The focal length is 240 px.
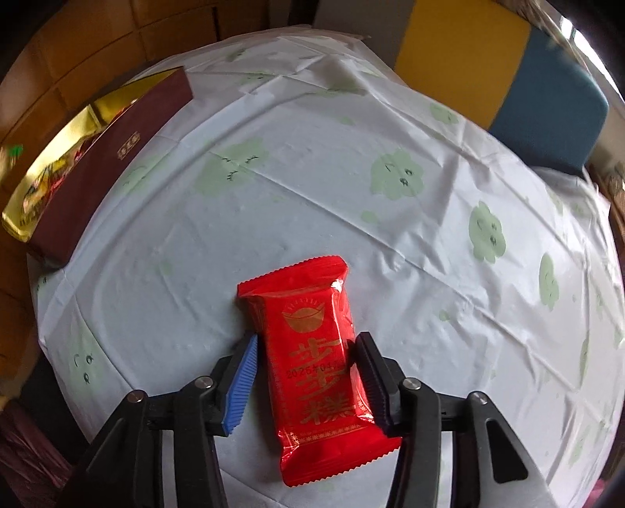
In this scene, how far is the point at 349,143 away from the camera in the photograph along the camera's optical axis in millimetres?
182

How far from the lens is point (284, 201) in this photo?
0.156 m

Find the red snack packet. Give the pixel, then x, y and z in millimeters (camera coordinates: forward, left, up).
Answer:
(316, 344), at (107, -4, -33)

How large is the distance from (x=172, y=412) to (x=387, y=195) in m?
0.179

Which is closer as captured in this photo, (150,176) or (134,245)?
(134,245)

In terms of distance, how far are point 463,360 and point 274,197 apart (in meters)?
0.165

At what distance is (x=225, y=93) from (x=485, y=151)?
328 mm

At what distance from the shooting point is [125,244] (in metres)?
0.140

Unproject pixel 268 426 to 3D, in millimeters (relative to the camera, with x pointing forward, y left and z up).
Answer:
(103, 20, -79)

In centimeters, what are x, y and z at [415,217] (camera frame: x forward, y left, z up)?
(15.7, -7.8, 3.9)

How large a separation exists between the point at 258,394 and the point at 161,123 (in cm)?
28.9

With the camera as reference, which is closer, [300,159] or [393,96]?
[300,159]

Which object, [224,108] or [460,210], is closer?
[460,210]

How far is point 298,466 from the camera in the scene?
0.280ft

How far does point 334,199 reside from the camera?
159 millimetres

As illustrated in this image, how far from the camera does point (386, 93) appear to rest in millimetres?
230

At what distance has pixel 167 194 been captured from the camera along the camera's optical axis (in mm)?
157

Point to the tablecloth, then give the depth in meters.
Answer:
[351,195], 0.161 meters

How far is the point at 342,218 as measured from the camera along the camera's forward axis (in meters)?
0.153

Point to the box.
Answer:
(97,156)
